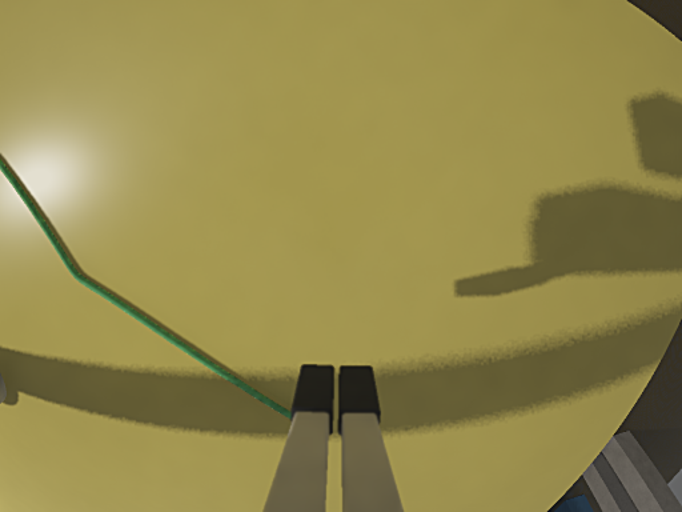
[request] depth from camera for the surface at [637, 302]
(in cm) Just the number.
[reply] 14.2
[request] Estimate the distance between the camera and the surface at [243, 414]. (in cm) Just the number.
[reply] 15.7
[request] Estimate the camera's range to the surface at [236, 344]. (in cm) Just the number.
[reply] 14.1
